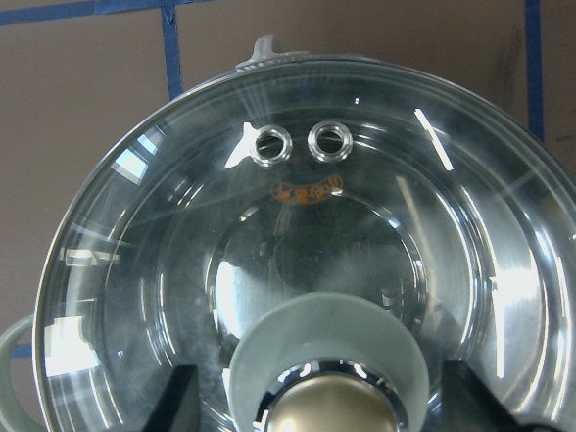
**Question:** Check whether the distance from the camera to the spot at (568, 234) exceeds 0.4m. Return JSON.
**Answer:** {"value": false}

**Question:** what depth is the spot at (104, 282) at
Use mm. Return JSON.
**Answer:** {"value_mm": 207}

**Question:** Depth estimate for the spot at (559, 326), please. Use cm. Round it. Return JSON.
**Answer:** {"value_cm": 20}

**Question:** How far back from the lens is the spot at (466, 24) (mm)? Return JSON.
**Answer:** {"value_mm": 297}

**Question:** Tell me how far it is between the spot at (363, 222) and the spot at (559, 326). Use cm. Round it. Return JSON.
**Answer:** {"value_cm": 11}

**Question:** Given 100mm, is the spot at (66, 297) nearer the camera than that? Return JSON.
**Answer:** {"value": false}

